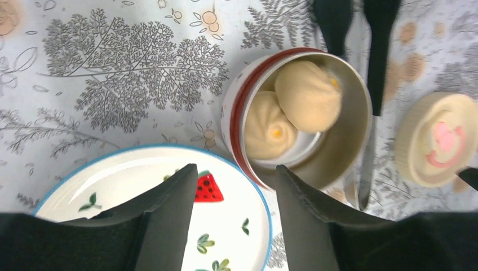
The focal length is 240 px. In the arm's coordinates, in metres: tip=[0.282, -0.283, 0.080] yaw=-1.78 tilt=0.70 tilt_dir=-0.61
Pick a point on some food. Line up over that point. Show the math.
Food: pixel (271, 132)
Going straight down, the gripper lands at: (211, 140)
Gap right in the picture ≈ 0.038 m
Gap up in the picture ≈ 0.015 m
Picture right, in the arm's axes = (cos(yaw), sin(yaw)) = (cos(-1.78), sin(-1.78)) = (-0.208, -0.978)
Picture up, in the arm's axes = (-sin(yaw), cos(yaw)) = (0.978, -0.208)
Move = gap right · picture right + gap up · picture up = 0.038 · (-0.208, -0.978) + 0.015 · (0.978, -0.208) = (0.007, -0.040) m
New position = tip + move = (0.282, -0.283) + (0.007, -0.040) = (0.289, -0.323) m
Length of the move = √(0.007² + (-0.040)²) = 0.041 m
Lined up to begin with (within 0.02 m)? 0.041 ≥ 0.02, so no
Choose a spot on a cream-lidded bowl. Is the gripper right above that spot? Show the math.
Cream-lidded bowl: pixel (321, 158)
Going straight down, the gripper lands at: (211, 140)
Gap right in the picture ≈ 0.096 m
Gap up in the picture ≈ -0.017 m
Picture right, in the arm's axes = (cos(yaw), sin(yaw)) = (cos(-1.78), sin(-1.78)) = (-0.208, -0.978)
Picture up, in the arm's axes = (-sin(yaw), cos(yaw)) = (0.978, -0.208)
Move = gap right · picture right + gap up · picture up = 0.096 · (-0.208, -0.978) + (-0.017) · (0.978, -0.208) = (-0.037, -0.090) m
New position = tip + move = (0.282, -0.283) + (-0.037, -0.090) = (0.245, -0.373) m
Length of the move = √((-0.037)² + (-0.090)²) = 0.097 m
Lined up (within 0.02 m)? 0.097 ≥ 0.02, so no
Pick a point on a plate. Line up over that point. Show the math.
Plate: pixel (229, 234)
Going straight down, the gripper lands at: (211, 140)
Gap right in the picture ≈ 0.015 m
Gap up in the picture ≈ -0.095 m
Picture right, in the arm's axes = (cos(yaw), sin(yaw)) = (cos(-1.78), sin(-1.78)) = (-0.208, -0.978)
Picture up, in the arm's axes = (-sin(yaw), cos(yaw)) = (0.978, -0.208)
Move = gap right · picture right + gap up · picture up = 0.015 · (-0.208, -0.978) + (-0.095) · (0.978, -0.208) = (-0.096, 0.005) m
New position = tip + move = (0.282, -0.283) + (-0.096, 0.005) = (0.186, -0.278) m
Length of the move = √((-0.096)² + 0.005²) = 0.096 m
Lined up to begin with (within 0.02 m)? 0.096 ≥ 0.02, so no
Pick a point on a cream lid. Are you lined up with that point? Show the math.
Cream lid: pixel (437, 135)
Going straight down, the gripper lands at: (211, 140)
Gap right in the picture ≈ 0.260 m
Gap up in the picture ≈ -0.008 m (as if seen from straight overhead; perspective puts the point's pixel above the landing spot)
Picture right, in the arm's axes = (cos(yaw), sin(yaw)) = (cos(-1.78), sin(-1.78)) = (-0.208, -0.978)
Picture up, in the arm's axes = (-sin(yaw), cos(yaw)) = (0.978, -0.208)
Move = gap right · picture right + gap up · picture up = 0.260 · (-0.208, -0.978) + (-0.008) · (0.978, -0.208) = (-0.062, -0.253) m
New position = tip + move = (0.282, -0.283) + (-0.062, -0.253) = (0.220, -0.536) m
Length of the move = √((-0.062)² + (-0.253)²) = 0.260 m
Lined up (within 0.02 m)? 0.260 ≥ 0.02, so no
